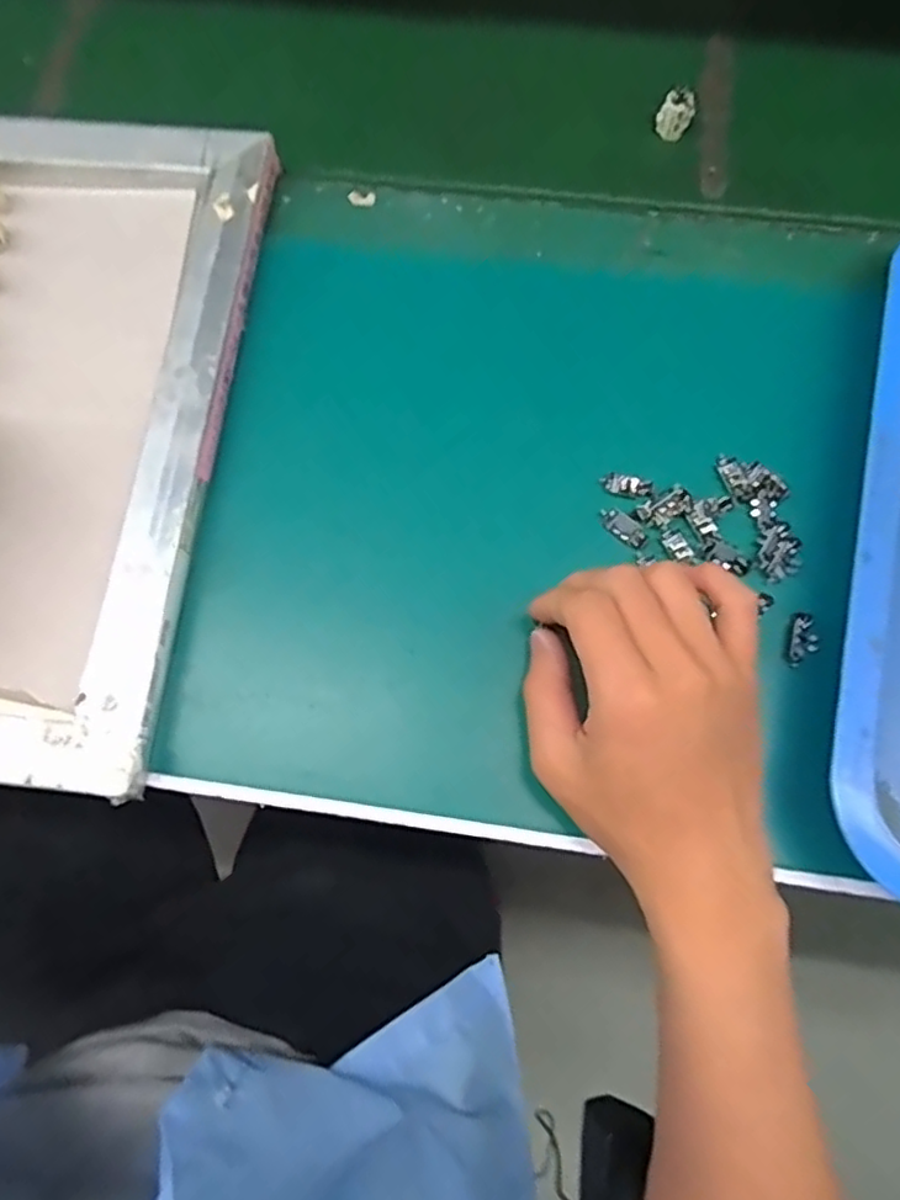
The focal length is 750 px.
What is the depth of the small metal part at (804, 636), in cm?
35.1
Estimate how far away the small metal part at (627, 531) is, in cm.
37.1
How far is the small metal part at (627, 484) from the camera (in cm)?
37.6
